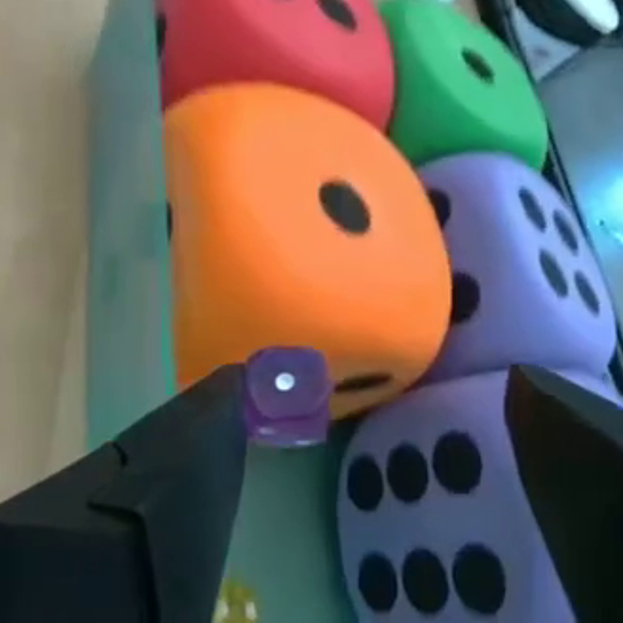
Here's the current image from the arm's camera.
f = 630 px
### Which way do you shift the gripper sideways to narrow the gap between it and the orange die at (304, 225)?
left

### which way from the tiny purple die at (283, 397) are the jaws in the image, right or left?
right

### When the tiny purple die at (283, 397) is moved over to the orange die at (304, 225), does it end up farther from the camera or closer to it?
farther

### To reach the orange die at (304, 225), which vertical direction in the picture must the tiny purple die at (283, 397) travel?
up

